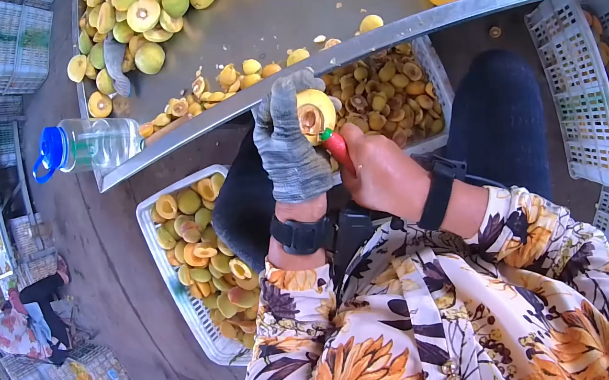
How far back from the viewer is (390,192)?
0.868 feet

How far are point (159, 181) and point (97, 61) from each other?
2.016ft

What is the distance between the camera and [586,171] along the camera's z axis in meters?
0.518

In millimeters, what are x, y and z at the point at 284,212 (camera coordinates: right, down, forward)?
(-20, 22, 291)

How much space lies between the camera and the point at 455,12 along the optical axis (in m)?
0.278

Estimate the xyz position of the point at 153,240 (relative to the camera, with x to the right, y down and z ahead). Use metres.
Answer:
(-0.417, 0.144, 0.730)

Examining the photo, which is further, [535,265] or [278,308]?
[278,308]

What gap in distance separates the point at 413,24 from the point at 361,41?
0.224ft

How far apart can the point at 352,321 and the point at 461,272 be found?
0.112 m

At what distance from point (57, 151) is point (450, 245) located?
0.557 metres

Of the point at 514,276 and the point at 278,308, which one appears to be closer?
the point at 514,276

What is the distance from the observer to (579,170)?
570mm

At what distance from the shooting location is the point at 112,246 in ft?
3.851

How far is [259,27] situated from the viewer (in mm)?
410

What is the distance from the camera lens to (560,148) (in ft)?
2.039

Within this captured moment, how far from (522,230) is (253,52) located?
0.428 m

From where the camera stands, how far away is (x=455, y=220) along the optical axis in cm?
24.4

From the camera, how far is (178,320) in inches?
44.45

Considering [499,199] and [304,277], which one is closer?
[499,199]

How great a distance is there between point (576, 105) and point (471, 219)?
0.649m

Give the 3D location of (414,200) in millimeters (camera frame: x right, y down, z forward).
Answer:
(99, 10, 254)
